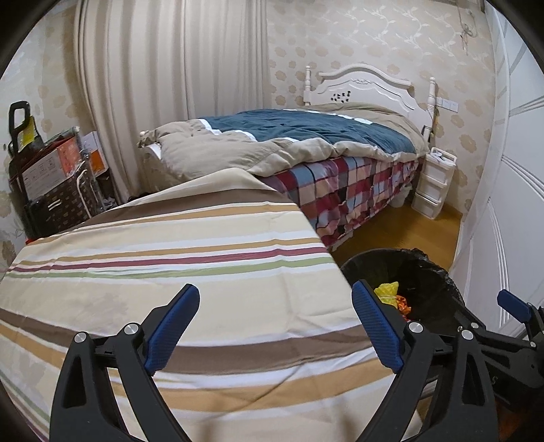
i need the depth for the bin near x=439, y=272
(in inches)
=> ~12.0 in
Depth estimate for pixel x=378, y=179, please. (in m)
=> ~0.925 m
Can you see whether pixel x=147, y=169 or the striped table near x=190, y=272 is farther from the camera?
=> Pixel x=147, y=169
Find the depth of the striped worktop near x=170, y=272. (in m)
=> ~0.237 m
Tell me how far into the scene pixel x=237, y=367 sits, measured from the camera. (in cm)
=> ~14.9 cm
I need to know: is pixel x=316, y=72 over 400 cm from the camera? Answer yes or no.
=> No
